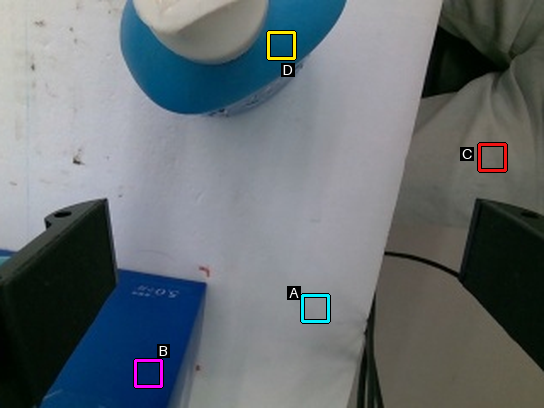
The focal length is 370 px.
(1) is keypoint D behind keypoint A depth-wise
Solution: no
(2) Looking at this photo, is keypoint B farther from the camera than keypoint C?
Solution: no
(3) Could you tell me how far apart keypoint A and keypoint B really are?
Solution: 16.0 centimetres
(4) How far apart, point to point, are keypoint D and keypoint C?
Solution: 37.6 centimetres
